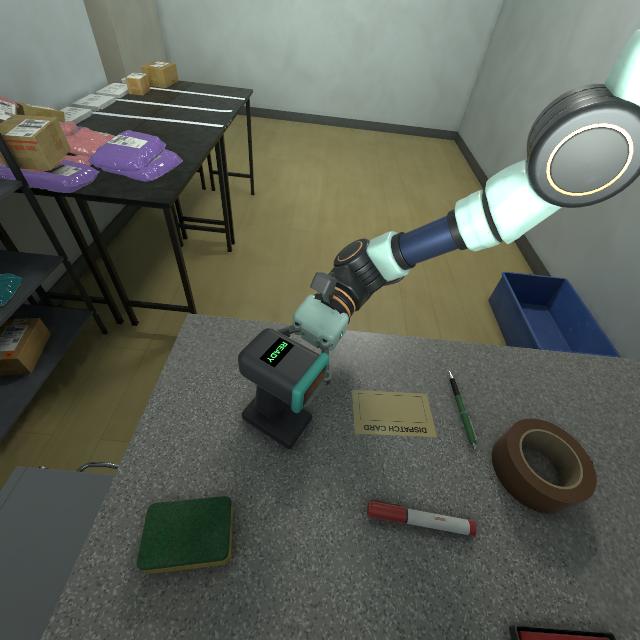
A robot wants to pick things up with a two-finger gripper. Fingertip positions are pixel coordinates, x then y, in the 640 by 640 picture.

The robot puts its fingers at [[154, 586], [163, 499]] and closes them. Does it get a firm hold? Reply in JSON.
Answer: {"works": true}

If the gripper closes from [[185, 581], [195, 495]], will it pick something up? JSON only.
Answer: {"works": true}

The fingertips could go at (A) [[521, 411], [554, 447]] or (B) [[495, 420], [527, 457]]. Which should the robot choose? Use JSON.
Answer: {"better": "B", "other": "finger_hits_object"}

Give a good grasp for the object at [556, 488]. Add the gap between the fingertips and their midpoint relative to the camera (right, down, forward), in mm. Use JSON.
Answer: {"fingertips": [[551, 478], [579, 519]], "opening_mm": 52, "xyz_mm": [330, 240, 462]}

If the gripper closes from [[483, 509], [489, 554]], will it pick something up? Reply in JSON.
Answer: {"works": false, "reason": "misses"}

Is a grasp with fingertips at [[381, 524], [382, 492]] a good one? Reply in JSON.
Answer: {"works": false, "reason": "off_balance"}

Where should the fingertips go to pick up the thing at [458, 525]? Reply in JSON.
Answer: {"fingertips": [[418, 503], [420, 537]]}

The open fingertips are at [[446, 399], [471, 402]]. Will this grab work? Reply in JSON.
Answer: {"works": true}

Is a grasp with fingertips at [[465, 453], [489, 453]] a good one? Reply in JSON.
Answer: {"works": false, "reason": "slips"}

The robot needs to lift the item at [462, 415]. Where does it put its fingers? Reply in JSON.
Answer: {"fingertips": [[444, 402], [474, 402]]}

